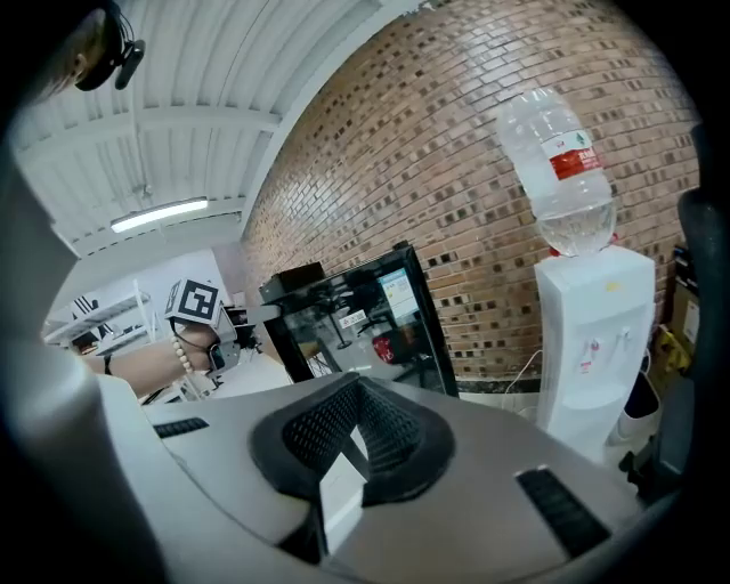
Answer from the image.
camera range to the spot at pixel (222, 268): 4.273 metres
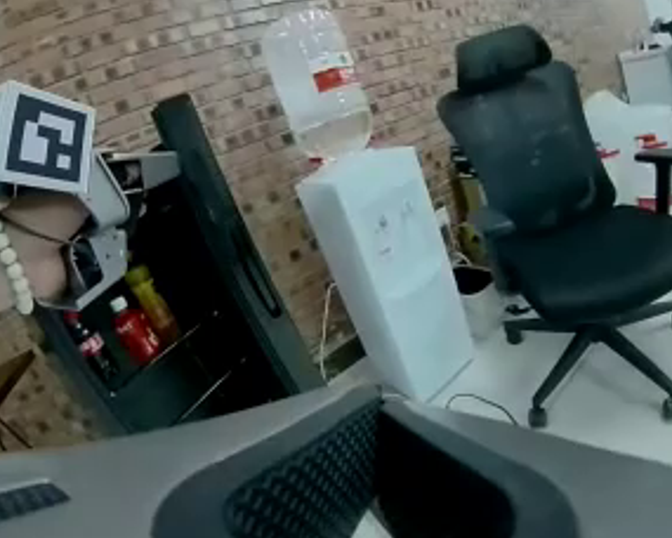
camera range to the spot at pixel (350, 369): 1.567 metres
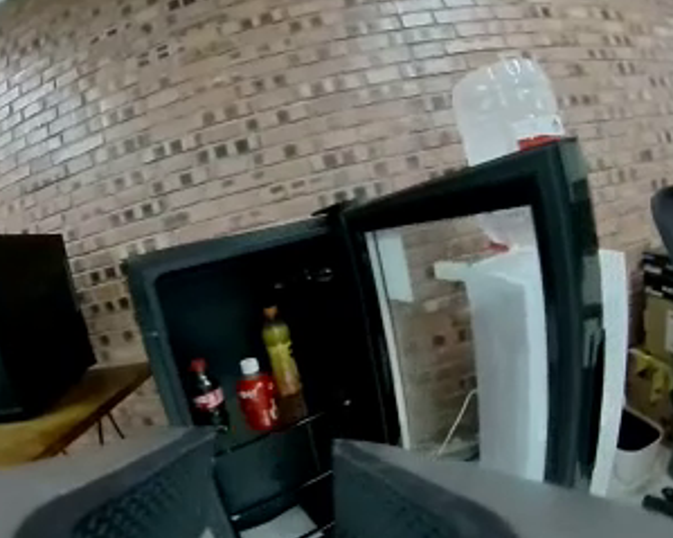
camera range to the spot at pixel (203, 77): 1.005 metres
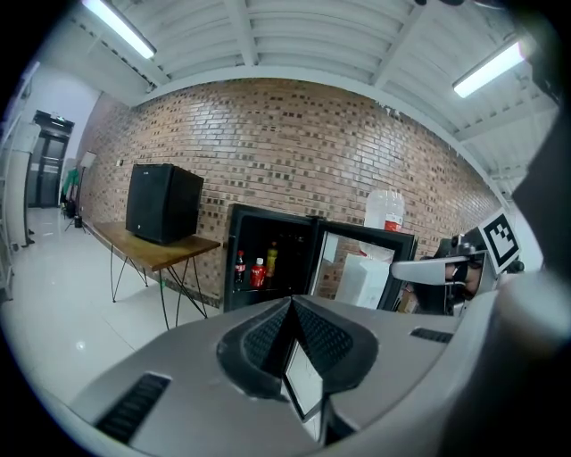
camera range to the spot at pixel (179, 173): 0.680 metres
